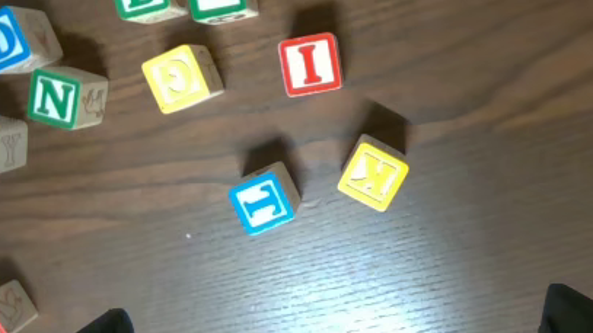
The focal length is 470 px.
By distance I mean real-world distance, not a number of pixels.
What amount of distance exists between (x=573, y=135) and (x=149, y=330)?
0.306 meters

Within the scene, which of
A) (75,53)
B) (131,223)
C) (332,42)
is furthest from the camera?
(131,223)

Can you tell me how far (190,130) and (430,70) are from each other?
151 mm

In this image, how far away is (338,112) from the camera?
0.285 meters

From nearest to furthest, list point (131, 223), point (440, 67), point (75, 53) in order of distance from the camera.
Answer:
point (440, 67) < point (75, 53) < point (131, 223)

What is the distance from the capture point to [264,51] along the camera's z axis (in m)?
0.284

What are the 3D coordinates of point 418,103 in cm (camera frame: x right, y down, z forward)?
(7.3, -3.7, 27.7)

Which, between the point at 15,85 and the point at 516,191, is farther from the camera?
the point at 15,85

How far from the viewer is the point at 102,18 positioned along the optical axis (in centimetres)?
29.4

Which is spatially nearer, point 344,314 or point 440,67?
point 440,67

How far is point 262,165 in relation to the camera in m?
0.299

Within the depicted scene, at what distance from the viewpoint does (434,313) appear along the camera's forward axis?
0.304m

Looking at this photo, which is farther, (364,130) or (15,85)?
(15,85)

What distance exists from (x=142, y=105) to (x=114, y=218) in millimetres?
80

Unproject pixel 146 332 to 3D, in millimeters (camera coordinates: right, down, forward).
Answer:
(-105, 117, 338)

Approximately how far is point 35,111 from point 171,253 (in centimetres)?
12.0

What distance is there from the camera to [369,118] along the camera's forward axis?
28.3cm

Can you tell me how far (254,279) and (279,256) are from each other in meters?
0.024

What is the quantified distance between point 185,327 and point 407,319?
152mm

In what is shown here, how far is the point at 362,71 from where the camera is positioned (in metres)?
0.278

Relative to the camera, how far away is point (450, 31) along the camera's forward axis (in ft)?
0.873

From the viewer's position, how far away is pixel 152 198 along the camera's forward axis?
1.034ft

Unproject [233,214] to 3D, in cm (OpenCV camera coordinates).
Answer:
(-4.0, 3.1, 30.9)
